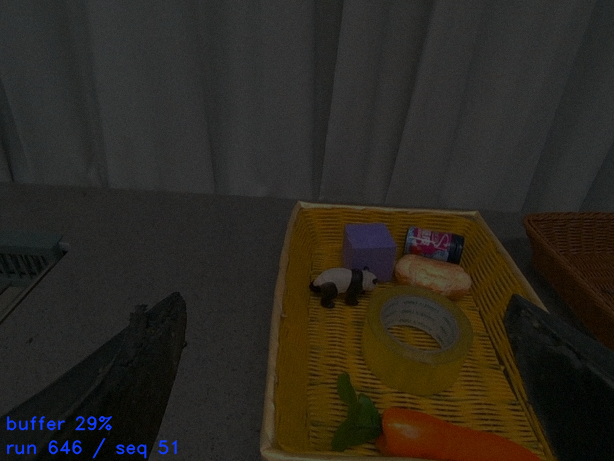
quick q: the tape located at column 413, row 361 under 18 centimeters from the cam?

no

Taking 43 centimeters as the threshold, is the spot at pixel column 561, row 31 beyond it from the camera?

yes

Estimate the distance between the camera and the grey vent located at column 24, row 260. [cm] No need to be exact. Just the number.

58

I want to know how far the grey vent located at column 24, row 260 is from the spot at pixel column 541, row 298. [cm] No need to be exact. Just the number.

76

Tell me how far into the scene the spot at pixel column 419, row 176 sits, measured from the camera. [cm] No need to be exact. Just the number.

69

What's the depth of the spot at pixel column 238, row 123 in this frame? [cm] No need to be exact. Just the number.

66

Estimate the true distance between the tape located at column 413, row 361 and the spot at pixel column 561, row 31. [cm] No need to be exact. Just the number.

55

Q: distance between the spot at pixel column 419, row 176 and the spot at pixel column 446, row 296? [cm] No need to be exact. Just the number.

28

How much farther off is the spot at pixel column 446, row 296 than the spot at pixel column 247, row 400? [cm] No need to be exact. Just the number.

10

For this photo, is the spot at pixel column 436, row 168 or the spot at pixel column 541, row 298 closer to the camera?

spot at pixel column 541, row 298

